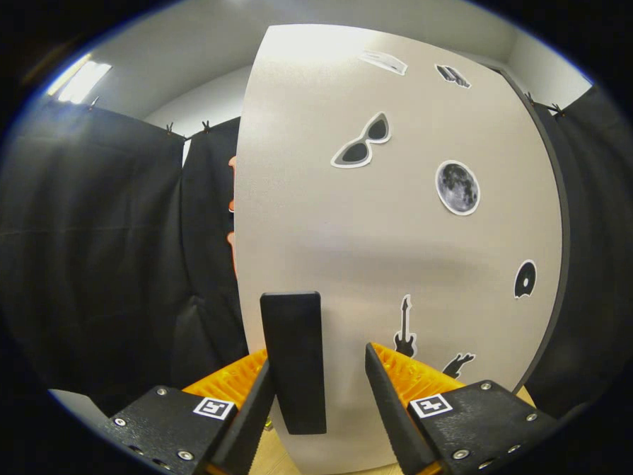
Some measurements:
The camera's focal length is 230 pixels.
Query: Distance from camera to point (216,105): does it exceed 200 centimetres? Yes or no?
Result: No
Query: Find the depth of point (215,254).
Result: 39.0 inches
